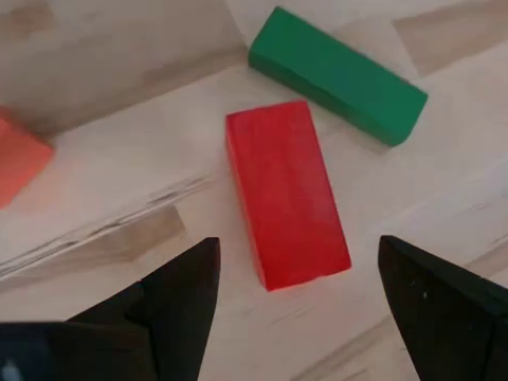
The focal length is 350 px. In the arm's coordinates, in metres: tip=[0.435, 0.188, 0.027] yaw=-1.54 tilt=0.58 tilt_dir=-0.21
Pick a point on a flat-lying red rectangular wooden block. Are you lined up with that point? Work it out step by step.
Flat-lying red rectangular wooden block: at (286, 193)
Where the gripper would land: (301, 250)
Offset right in the image ≈ -0.005 m
Offset up in the image ≈ 0.019 m
Image right, in the arm's axes = (cos(yaw), sin(yaw)) = (cos(-1.54), sin(-1.54)) = (0.031, -1.000)
Image up, in the arm's axes = (-sin(yaw), cos(yaw)) = (1.000, 0.031)
Move = offset right · image right + offset up · image up = -0.005 · (0.031, -1.000) + 0.019 · (1.000, 0.031) = (0.019, 0.006) m
Target = tip + move = (0.435, 0.188) + (0.019, 0.006) = (0.454, 0.194) m
Distance to move = √(0.019² + 0.006²) = 0.01992 m
Lined up (within 0.02 m)? 0.01992 < 0.02, so yes
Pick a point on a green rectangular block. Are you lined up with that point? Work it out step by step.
Green rectangular block: at (337, 73)
Where the gripper would land: (301, 250)
Offset right in the image ≈ 0.018 m
Offset up in the image ≈ 0.070 m
Image right, in the arm's axes = (cos(yaw), sin(yaw)) = (cos(-1.54), sin(-1.54)) = (0.031, -1.000)
Image up, in the arm's axes = (-sin(yaw), cos(yaw)) = (1.000, 0.031)
Move = offset right · image right + offset up · image up = 0.018 · (0.031, -1.000) + 0.070 · (1.000, 0.031) = (0.071, -0.016) m
Target = tip + move = (0.435, 0.188) + (0.071, -0.016) = (0.506, 0.172) m
Distance to move = √(0.071² + (-0.016)²) = 0.073 m
Lined up (within 0.02 m)? 0.073 ≥ 0.02, so no
